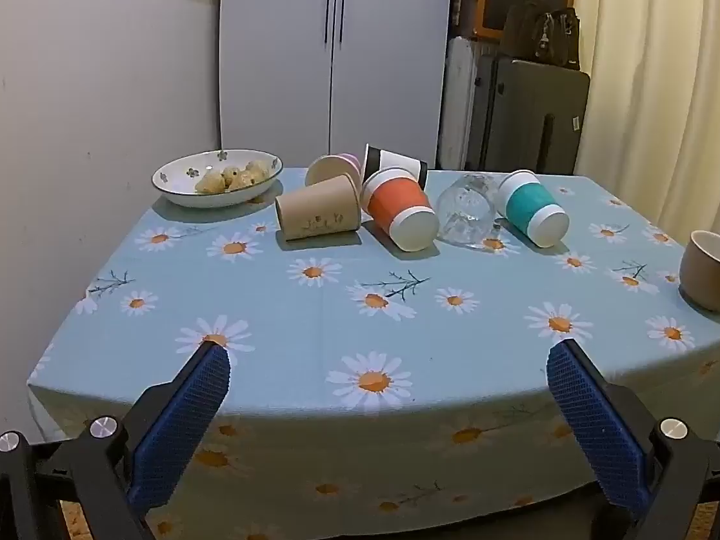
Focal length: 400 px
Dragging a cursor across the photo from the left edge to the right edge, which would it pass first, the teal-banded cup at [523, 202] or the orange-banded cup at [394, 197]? The orange-banded cup
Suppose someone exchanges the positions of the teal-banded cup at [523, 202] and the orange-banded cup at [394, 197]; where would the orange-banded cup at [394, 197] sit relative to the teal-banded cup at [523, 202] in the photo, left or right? Right
